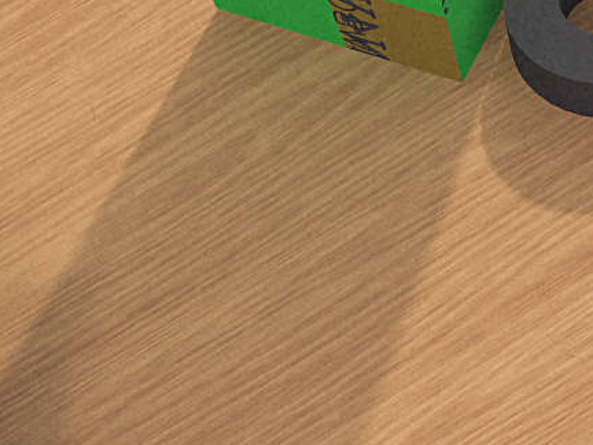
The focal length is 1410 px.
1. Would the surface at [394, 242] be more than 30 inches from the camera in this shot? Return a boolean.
False
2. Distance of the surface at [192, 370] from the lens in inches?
About 16.4 inches
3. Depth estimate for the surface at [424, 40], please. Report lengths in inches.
About 16.9 inches
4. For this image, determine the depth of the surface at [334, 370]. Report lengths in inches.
About 16.0 inches
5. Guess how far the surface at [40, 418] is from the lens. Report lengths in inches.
About 16.6 inches
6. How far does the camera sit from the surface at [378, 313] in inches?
About 16.2 inches
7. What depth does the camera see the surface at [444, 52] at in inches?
About 17.0 inches
